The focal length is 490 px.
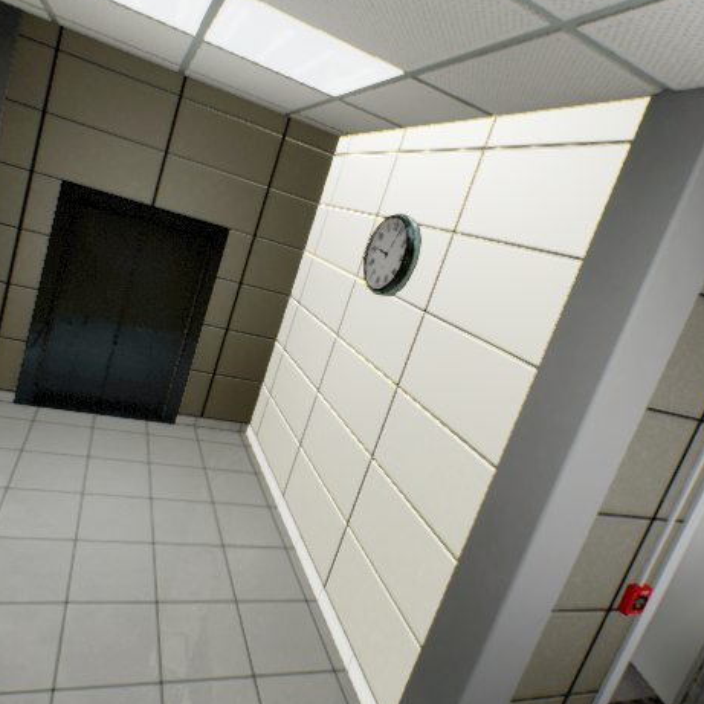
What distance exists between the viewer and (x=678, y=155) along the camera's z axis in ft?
6.06

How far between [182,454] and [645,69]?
14.2 feet

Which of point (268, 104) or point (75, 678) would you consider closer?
point (75, 678)

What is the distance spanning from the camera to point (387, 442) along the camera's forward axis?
10.3ft

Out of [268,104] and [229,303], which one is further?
[229,303]

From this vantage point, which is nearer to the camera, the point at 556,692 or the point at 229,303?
the point at 556,692

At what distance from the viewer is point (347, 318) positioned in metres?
3.89

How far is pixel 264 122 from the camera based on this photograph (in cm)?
437

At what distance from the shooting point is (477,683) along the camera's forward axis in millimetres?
2310

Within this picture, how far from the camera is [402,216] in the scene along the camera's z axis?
3.30m

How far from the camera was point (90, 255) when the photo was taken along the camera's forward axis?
13.9 feet

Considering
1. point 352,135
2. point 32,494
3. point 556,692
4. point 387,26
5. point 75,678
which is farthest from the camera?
point 352,135

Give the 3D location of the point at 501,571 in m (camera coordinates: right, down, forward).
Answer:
(0.61, 0.91, 2.23)

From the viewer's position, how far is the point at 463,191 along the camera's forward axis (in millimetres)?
2913

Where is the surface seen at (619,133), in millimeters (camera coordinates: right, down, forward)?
(1109, -923, 2097)

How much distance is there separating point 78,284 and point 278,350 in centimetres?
204

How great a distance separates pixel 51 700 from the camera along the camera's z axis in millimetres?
2269

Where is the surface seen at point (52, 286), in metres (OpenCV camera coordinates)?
(-2.68, -0.59, 4.08)

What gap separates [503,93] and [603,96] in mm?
463

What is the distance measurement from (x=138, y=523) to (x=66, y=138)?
316 cm

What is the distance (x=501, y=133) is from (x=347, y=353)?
1.85m

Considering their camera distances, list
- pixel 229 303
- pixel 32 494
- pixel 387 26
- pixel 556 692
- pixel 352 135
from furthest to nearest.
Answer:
pixel 229 303 > pixel 352 135 > pixel 32 494 > pixel 556 692 > pixel 387 26

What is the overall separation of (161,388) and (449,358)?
338 centimetres
